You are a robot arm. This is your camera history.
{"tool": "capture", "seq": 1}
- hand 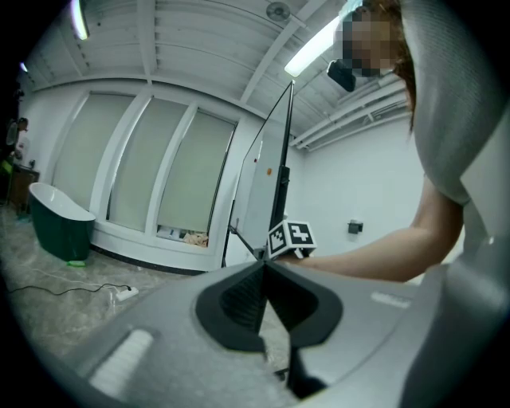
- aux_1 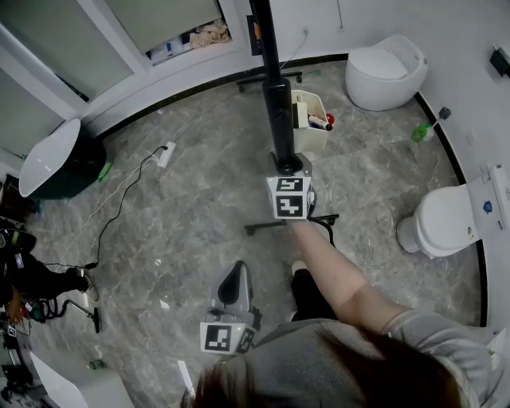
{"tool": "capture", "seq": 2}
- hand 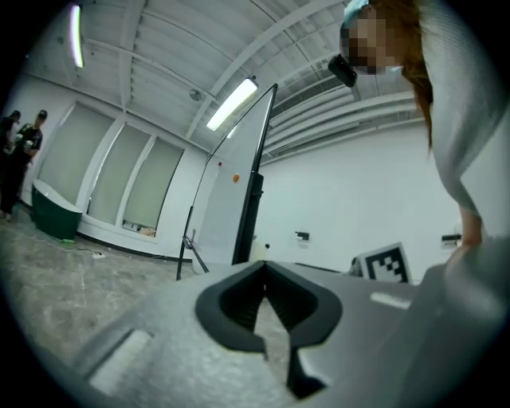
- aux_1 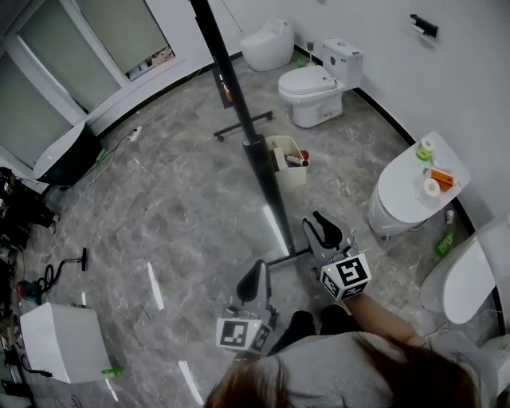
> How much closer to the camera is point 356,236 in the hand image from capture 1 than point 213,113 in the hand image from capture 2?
0.59 m
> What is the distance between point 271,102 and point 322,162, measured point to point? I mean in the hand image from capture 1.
1.32 m
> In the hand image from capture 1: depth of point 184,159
1.48 m
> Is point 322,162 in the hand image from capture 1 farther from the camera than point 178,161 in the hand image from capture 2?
No
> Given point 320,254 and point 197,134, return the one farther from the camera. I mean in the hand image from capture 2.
Point 197,134
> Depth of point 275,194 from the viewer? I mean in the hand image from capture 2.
2.05 m
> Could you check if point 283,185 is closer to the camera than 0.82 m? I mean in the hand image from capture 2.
No
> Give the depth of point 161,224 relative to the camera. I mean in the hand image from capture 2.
2.01 m
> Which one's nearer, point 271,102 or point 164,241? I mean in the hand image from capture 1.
Point 164,241
